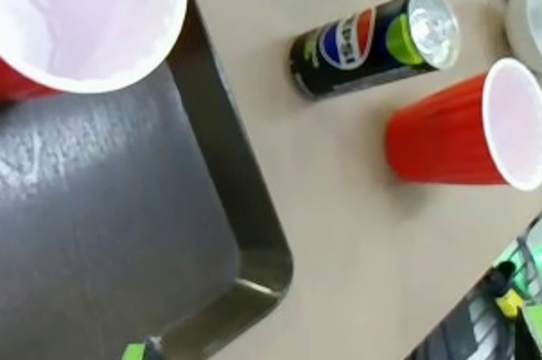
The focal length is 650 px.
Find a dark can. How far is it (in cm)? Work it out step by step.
Location: (401, 38)
Edges: (365, 12), (383, 83)
Apparent size = √((383 − 365)² + (83 − 12)²) = 73 px
Physical size ≈ 4.8 cm
Distance = focal length × physical size / apparent size = 650 × 4.8 / 73 = 42.7 cm
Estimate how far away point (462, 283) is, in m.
0.549
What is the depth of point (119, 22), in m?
0.302
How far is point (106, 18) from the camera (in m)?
0.309
